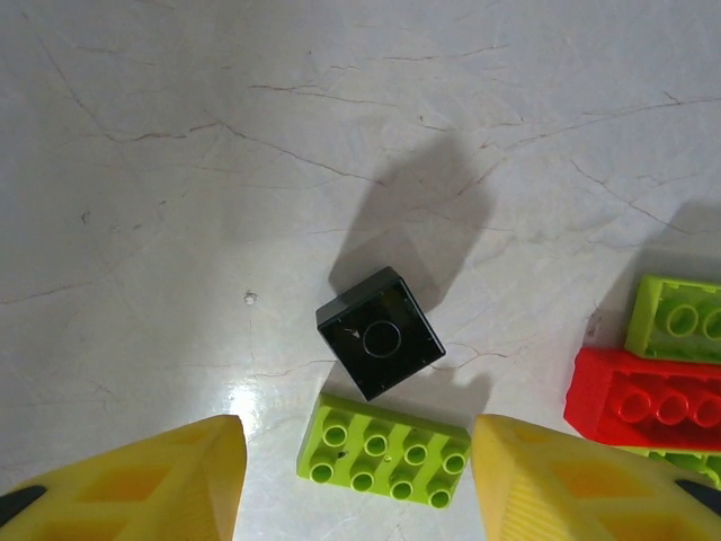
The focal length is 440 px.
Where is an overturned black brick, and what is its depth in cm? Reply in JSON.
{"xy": [380, 331], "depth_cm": 14.5}
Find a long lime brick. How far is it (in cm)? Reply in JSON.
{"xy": [385, 464], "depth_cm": 16.8}
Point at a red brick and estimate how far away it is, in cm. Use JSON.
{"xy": [638, 400], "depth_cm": 16.5}
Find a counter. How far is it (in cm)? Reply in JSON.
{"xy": [168, 170], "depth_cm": 14.8}
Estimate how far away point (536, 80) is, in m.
0.15
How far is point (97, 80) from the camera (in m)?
0.14
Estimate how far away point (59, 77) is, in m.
0.14
